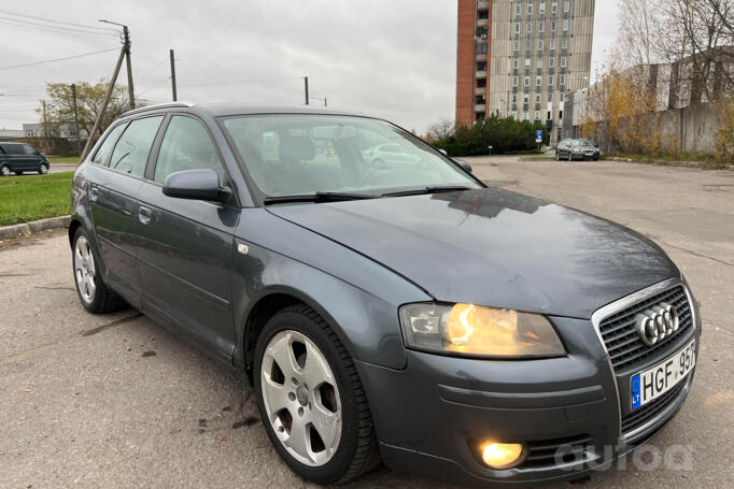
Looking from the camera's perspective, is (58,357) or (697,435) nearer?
(697,435)

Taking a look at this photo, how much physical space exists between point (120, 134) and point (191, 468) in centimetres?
279

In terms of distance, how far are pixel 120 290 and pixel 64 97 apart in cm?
6491

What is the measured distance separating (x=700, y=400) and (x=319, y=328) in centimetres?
205

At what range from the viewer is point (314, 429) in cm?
210

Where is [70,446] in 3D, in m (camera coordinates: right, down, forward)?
(-1.35, 0.92, 2.42)

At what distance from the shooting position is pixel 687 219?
27.2 ft

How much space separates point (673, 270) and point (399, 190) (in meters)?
1.32

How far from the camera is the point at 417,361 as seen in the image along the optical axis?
169 cm

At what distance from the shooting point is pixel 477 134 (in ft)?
180

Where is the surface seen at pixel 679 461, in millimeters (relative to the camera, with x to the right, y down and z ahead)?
(1289, 896, 2197)

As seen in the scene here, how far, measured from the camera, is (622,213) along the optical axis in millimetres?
8992

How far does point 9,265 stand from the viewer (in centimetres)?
597

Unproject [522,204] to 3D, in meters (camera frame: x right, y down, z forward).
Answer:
(0.82, -0.21, 2.81)

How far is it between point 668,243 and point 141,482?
6349 millimetres

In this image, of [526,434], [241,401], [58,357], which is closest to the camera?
[526,434]

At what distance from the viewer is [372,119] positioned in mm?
3656

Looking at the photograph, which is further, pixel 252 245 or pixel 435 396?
pixel 252 245

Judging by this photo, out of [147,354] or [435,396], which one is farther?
[147,354]

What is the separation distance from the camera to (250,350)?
241cm

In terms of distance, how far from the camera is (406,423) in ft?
5.70

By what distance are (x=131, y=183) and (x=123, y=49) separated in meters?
28.7

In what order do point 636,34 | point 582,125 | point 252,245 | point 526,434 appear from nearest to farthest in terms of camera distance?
point 526,434 < point 252,245 < point 636,34 < point 582,125
